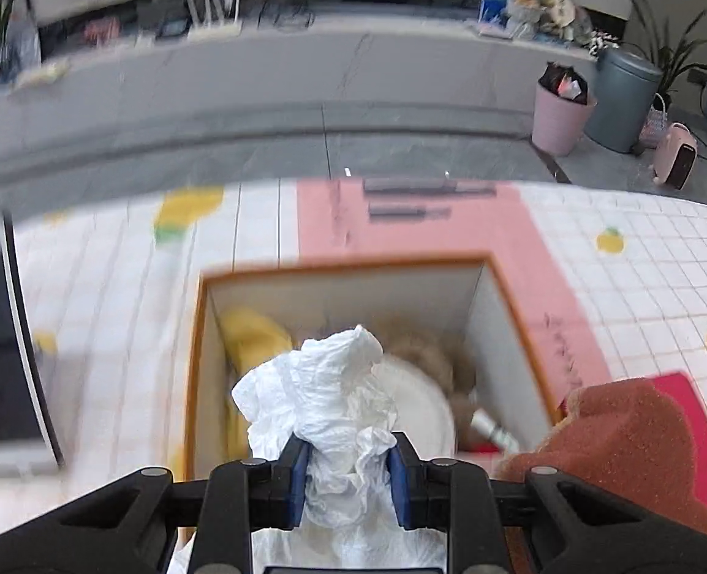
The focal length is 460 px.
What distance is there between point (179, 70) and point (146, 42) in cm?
20.0

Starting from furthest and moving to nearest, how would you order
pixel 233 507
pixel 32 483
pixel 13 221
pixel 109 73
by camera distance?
pixel 109 73 → pixel 13 221 → pixel 32 483 → pixel 233 507

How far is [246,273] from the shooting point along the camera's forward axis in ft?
1.01

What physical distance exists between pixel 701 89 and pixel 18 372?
2.85m

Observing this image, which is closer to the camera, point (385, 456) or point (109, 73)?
point (385, 456)

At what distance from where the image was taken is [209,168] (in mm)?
1316

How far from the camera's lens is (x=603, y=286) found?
0.47 m

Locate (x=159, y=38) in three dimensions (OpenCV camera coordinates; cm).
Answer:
(-70.0, -93.2, 138.8)

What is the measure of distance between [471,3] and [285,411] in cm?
194.6

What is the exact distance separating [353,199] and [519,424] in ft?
1.12

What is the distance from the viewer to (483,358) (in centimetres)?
34.4

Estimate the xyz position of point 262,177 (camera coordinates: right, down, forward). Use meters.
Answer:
(-0.260, -0.320, 1.275)

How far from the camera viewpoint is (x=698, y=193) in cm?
142.5

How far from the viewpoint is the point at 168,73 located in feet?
4.65

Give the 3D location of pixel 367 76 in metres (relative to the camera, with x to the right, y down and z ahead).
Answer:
(0.052, -0.768, 1.531)

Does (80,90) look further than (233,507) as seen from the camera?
Yes

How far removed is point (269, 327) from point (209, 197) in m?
0.27

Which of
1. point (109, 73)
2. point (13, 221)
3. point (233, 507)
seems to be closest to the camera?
point (233, 507)

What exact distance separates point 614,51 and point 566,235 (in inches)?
54.92

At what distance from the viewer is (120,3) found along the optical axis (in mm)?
1378

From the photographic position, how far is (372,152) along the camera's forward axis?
4.524ft

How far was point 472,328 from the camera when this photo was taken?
1.197 feet

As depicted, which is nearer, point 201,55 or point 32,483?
point 32,483
